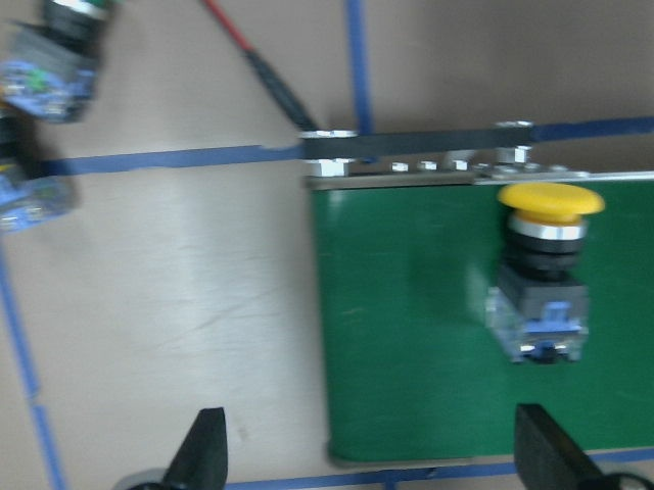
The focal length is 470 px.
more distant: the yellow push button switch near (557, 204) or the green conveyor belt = The green conveyor belt.
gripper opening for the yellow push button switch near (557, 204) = 2.0 centimetres.
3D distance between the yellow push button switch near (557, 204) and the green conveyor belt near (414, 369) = 10.7 centimetres.
